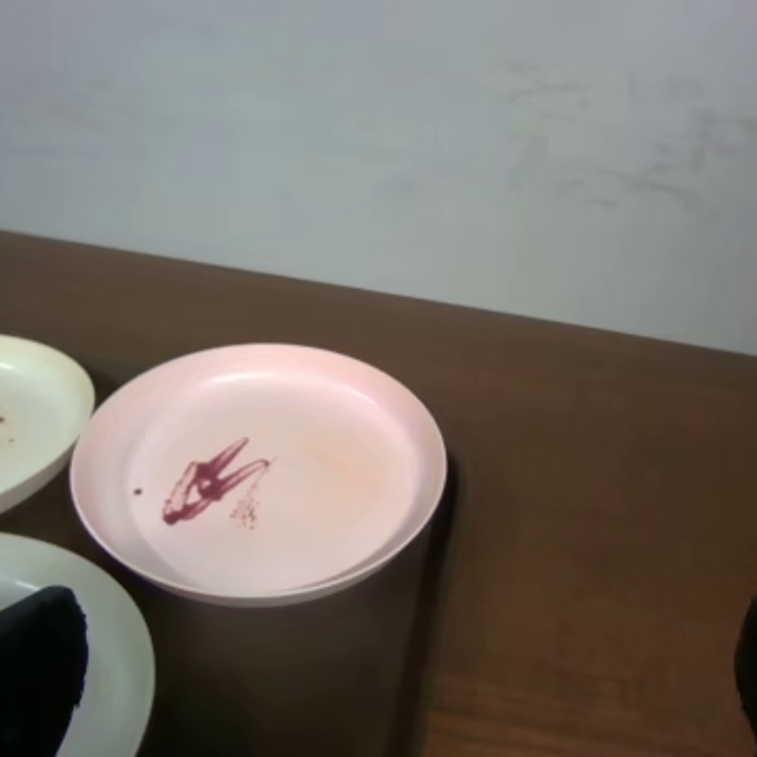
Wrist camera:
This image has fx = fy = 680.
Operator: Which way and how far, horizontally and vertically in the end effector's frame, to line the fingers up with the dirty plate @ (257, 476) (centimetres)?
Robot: 8.2 centimetres to the left, 12.9 centimetres down
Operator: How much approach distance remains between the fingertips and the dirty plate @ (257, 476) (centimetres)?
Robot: about 23.8 centimetres
